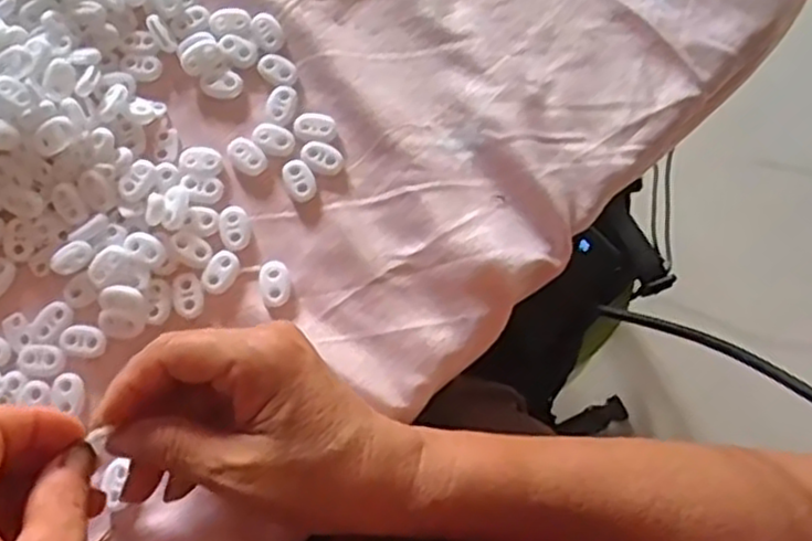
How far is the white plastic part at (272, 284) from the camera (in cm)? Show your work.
Edges: (274, 260), (274, 308)
Physical size ≈ 2.4 cm
Apparent size = 308 - 260 = 48 px
Focal length ≈ 770 px
Distance from the camera = focal length × physical size / apparent size = 770 × 2.4 / 48 = 38.5 cm
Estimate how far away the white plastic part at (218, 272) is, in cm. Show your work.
Edges: (232, 252), (208, 292)
Physical size ≈ 2.3 cm
Apparent size = √((232 - 208)² + (292 - 252)²) = 47 px
Distance from the camera = focal length × physical size / apparent size = 770 × 2.3 / 47 = 37.7 cm
